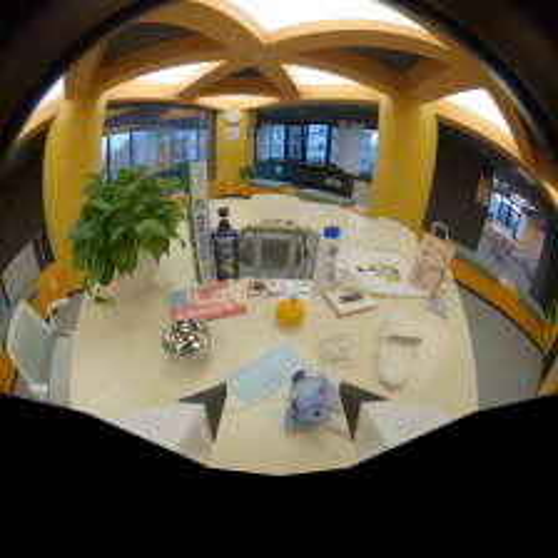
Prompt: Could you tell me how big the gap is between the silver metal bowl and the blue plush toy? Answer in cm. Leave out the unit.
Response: 17.3

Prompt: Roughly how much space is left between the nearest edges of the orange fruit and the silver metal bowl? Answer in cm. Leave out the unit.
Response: 17.3

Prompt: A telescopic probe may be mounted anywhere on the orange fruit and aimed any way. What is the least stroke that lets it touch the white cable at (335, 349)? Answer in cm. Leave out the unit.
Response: 7.3

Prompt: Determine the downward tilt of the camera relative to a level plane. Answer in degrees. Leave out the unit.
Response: 34

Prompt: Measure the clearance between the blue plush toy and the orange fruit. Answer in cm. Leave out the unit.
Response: 17.1

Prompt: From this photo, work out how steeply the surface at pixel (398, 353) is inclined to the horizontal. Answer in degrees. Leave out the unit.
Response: 4

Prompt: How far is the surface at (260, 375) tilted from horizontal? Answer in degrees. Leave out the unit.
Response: 0

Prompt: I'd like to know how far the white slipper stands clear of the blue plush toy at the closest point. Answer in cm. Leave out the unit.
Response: 12.8

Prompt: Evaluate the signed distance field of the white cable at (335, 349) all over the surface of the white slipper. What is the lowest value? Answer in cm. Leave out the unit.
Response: 6.8

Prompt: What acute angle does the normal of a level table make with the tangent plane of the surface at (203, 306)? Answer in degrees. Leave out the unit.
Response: 89

